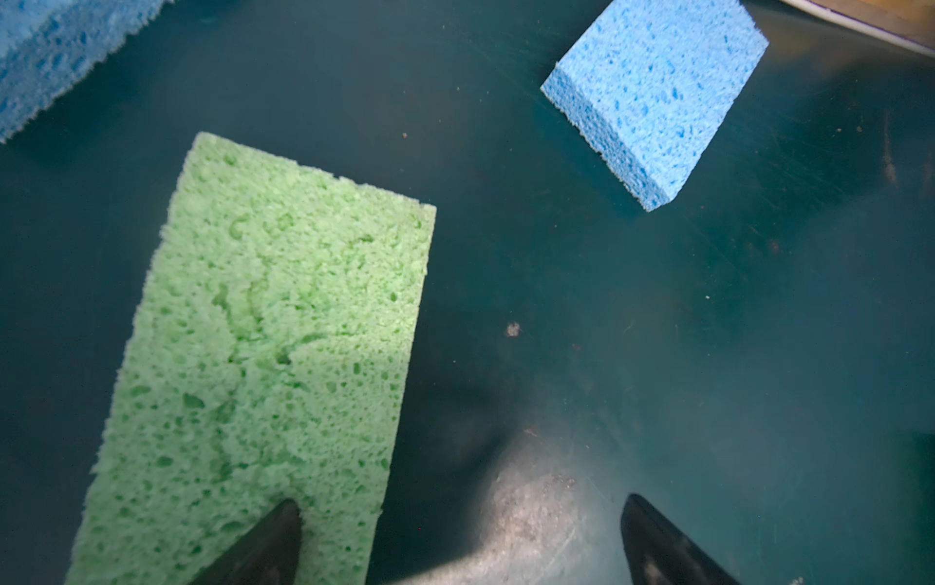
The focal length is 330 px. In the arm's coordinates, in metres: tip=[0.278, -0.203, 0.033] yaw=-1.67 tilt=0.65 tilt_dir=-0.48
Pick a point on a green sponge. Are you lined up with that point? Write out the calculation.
Green sponge: at (264, 354)
Going straight down, the gripper lands at: (440, 480)
Offset right in the picture ~ -0.053 m
Offset up in the picture ~ 0.041 m
Picture right, in the arm's axes = (cos(yaw), sin(yaw)) = (cos(-1.67), sin(-1.67)) = (-0.099, -0.995)
Picture up, in the arm's axes = (-sin(yaw), cos(yaw)) = (0.995, -0.099)
Move = offset right * picture right + offset up * picture up = -0.053 * (-0.099, -0.995) + 0.041 * (0.995, -0.099) = (0.046, 0.049) m
Goal = tip + move = (0.278, -0.203) + (0.046, 0.049) = (0.324, -0.154) m
Length of the move = sqrt(0.046**2 + 0.049**2) = 0.067 m
Lined up (within 0.02 m)? 0.067 >= 0.02, so no
